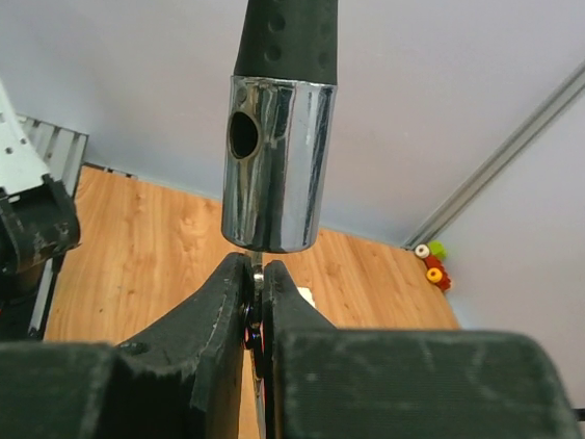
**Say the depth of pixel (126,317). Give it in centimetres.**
52.3 centimetres

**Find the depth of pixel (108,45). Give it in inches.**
24.0 inches

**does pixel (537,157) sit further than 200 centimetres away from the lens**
nope

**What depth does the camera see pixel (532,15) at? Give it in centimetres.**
69.7 centimetres

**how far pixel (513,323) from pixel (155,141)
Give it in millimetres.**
693 millimetres

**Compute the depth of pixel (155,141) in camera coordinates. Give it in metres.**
0.729 metres

